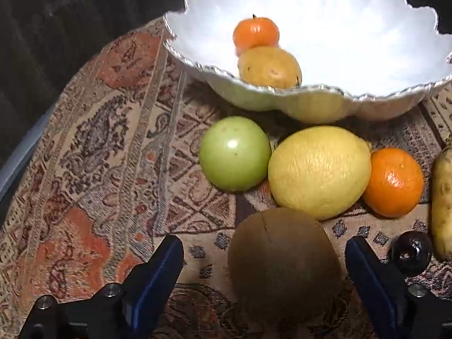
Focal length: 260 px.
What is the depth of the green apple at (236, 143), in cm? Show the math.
Physical size ≈ 4.8 cm
Edge pixels: (227, 191), (241, 117)
Size in the image = √((241 - 227)² + (191 - 117)²) = 75 px
Distance from the camera = focal length · physical size / size in the image = 260 · 4.8 / 75 = 16.6 cm
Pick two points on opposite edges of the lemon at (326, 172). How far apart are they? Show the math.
Physical size ≈ 5.6 cm
Edge pixels: (272, 153), (366, 186)
Size in the image = √((366 - 272)² + (186 - 153)²) = 100 px
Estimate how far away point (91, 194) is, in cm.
17.8
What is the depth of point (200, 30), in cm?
23.3
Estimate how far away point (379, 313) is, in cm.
7.0
